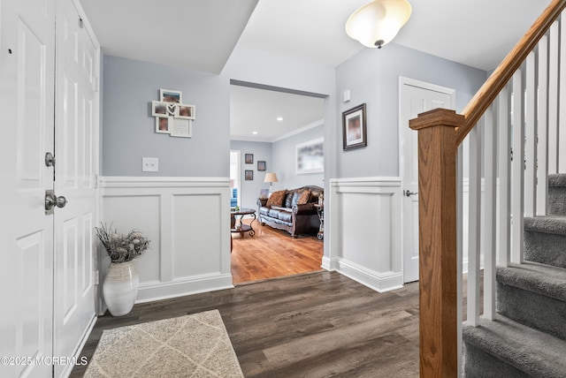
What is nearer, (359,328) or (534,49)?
(534,49)

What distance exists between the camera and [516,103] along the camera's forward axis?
45.8 inches

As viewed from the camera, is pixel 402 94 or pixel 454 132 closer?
pixel 454 132

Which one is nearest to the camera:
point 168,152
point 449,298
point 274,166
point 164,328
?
point 449,298

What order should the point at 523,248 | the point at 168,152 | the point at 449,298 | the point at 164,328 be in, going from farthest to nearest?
1. the point at 168,152
2. the point at 164,328
3. the point at 523,248
4. the point at 449,298

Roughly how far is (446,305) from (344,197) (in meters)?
2.25

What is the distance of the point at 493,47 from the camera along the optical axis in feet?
9.12

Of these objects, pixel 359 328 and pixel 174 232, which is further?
pixel 174 232

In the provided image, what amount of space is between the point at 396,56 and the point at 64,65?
2745 millimetres

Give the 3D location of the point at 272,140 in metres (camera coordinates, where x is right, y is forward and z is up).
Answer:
(-0.33, 8.46, 1.55)

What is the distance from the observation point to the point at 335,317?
2010mm

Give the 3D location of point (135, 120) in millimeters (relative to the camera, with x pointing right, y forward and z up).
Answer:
(-1280, 2295, 596)

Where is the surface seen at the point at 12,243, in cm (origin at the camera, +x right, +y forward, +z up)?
(-92, 90, -18)

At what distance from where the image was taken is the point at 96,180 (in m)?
2.02

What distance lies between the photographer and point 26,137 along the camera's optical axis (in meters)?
1.02

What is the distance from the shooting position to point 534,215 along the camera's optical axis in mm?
1253

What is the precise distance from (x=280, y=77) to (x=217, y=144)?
1.04 m

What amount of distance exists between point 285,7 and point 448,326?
2.33 m

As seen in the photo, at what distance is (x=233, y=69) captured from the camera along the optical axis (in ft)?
8.65

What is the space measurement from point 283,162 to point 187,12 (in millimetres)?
6321

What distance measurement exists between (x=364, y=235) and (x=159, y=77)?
8.21 feet

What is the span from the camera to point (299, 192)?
19.3 ft

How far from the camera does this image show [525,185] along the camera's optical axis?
1289mm
